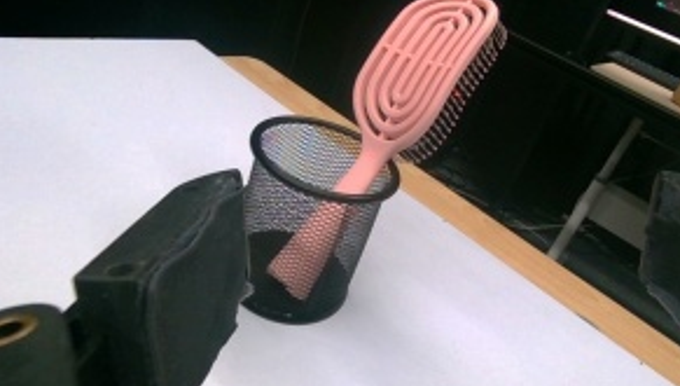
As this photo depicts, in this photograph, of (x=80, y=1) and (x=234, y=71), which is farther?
(x=80, y=1)

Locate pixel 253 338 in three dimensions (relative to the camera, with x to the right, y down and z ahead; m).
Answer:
(-0.048, 0.082, 0.302)

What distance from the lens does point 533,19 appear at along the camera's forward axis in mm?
1696

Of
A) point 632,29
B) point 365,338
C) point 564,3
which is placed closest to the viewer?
point 365,338

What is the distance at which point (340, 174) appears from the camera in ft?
1.135

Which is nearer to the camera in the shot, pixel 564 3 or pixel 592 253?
pixel 564 3

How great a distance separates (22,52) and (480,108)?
5.764 feet

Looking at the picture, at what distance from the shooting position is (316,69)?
1.525 metres

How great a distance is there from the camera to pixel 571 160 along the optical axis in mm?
1857

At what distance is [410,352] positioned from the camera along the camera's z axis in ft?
1.072

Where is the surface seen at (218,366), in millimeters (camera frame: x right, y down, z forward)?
(-62, 90, 281)

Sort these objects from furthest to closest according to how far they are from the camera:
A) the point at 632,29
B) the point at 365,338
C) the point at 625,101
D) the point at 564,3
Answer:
the point at 564,3 → the point at 632,29 → the point at 625,101 → the point at 365,338

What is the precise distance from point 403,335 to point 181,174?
21.0 cm

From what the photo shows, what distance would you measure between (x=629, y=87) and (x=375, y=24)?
0.673m

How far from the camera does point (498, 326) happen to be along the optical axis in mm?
372

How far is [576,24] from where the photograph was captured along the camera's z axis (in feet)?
4.775

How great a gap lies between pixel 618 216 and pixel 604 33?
0.576 m

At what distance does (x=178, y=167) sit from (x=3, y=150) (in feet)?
0.367

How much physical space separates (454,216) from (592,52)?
1189 mm

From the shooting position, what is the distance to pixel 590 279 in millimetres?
1748

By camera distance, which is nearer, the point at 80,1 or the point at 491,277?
the point at 491,277

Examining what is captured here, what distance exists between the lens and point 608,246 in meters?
1.918

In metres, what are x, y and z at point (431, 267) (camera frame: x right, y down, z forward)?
(0.074, 0.060, 0.408)
